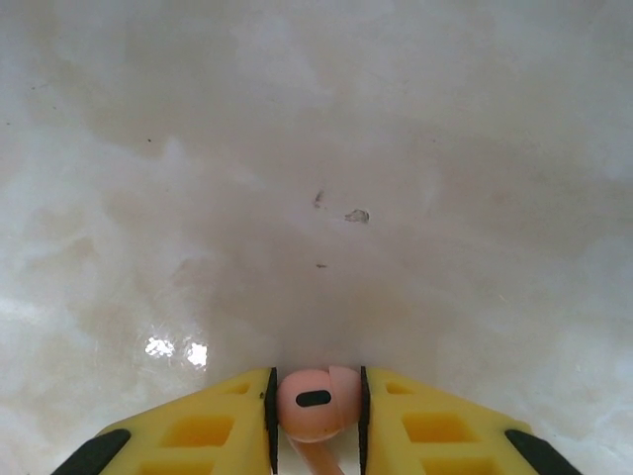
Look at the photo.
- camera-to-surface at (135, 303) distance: 3.6 inches.
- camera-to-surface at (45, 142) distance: 3.4 inches.
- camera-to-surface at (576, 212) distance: 3.4 inches.
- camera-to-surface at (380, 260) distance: 3.5 inches.
